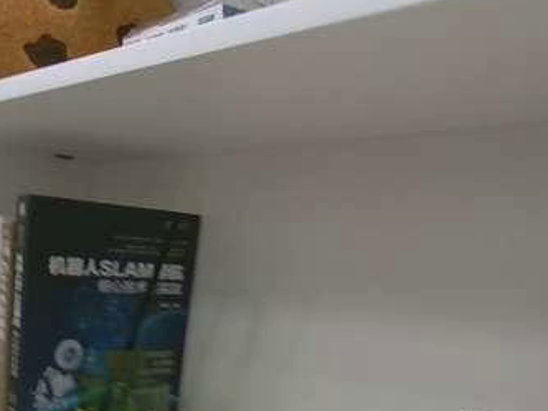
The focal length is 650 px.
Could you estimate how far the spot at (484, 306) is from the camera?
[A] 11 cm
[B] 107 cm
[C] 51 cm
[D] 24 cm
C
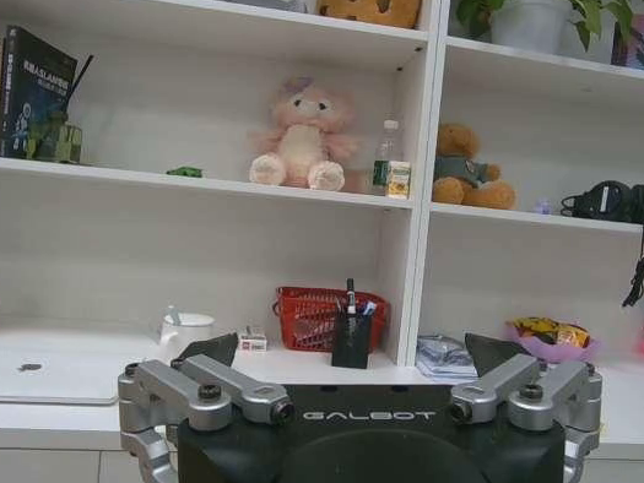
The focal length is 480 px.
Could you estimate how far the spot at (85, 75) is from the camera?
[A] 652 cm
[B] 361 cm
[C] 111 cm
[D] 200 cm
C
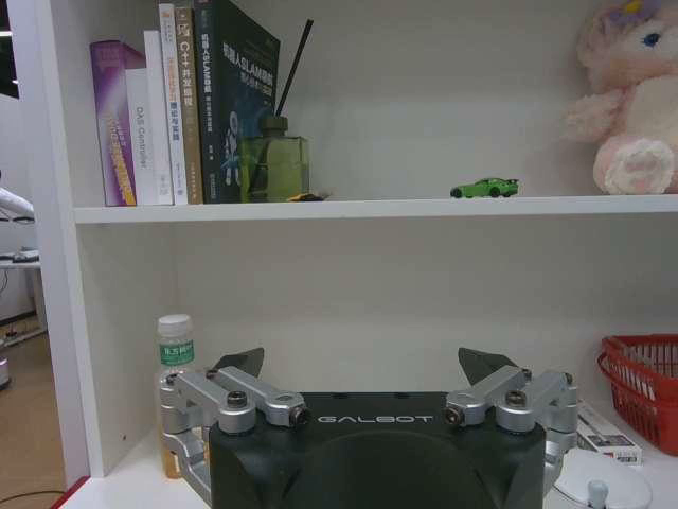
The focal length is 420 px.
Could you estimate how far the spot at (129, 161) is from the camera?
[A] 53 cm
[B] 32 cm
A
